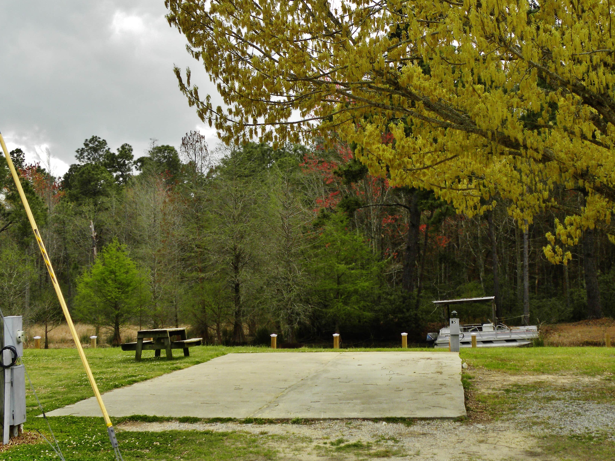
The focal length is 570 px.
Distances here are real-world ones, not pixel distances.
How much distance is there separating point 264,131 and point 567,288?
33042mm

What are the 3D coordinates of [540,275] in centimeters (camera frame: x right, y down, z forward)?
(1704, 329, 4063)

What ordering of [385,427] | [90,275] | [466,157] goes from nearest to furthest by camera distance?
[385,427], [466,157], [90,275]

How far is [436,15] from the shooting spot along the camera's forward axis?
5770 millimetres

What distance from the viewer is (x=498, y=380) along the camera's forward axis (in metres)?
8.52

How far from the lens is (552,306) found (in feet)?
100.0

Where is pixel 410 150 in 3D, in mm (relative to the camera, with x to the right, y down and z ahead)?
(1464, -1138, 7947)

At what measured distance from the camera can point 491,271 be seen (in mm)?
40229

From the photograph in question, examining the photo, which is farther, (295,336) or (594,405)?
(295,336)

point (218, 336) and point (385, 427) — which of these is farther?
point (218, 336)

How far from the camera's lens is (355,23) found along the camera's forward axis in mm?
6468

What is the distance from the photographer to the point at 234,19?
7033 mm

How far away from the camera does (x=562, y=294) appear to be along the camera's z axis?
1486 inches

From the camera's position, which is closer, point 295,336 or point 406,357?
point 406,357

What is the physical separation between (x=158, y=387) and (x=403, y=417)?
3943 millimetres

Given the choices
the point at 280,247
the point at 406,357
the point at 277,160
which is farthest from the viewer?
the point at 277,160

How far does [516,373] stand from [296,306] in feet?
55.6

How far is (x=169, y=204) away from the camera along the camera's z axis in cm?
3852

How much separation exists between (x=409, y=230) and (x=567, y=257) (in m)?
19.0

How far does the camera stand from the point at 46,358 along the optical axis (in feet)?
44.0

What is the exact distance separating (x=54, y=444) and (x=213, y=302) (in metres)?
23.0

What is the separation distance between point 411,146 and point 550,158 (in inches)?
79.9

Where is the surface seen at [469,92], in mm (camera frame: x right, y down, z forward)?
(1791, -1526, 6183)
